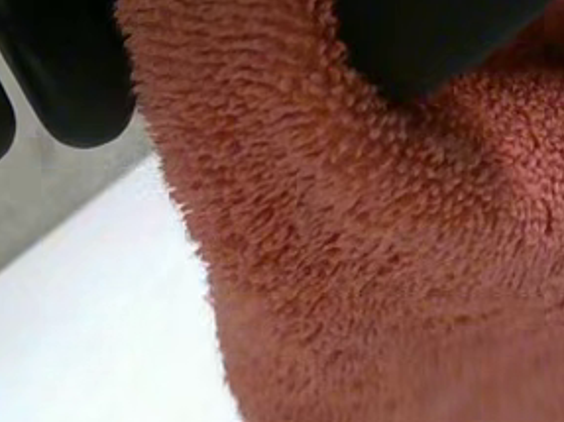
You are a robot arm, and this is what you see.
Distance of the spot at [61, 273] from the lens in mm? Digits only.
623
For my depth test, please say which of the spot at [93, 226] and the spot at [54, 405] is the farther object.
spot at [93, 226]
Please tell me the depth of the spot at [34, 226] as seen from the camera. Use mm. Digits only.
726
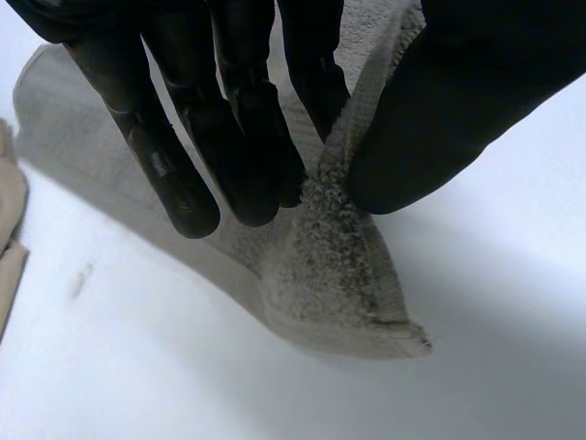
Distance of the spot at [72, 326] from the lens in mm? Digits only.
252
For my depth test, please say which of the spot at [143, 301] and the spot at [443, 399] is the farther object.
spot at [143, 301]
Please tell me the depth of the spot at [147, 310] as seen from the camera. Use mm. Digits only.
236
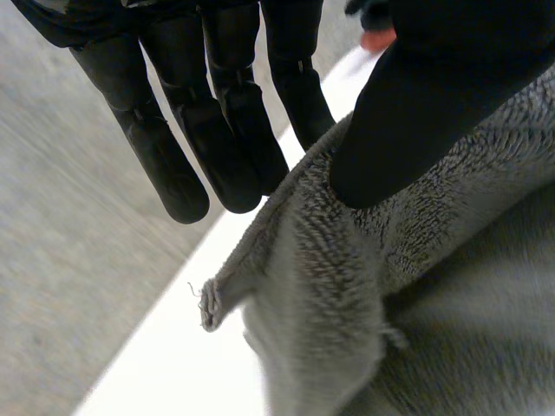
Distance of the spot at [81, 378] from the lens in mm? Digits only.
474
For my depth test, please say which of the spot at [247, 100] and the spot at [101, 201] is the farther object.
spot at [101, 201]
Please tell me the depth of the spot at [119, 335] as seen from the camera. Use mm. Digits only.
508
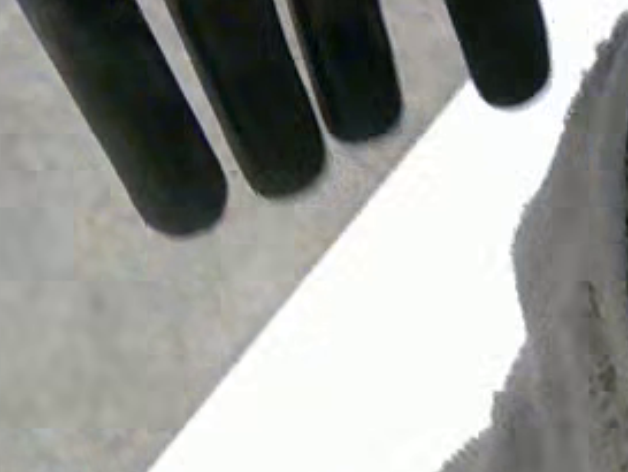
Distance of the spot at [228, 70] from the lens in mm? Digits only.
139
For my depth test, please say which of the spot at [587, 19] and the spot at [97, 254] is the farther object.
spot at [97, 254]
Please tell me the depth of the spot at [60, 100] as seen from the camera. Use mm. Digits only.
630
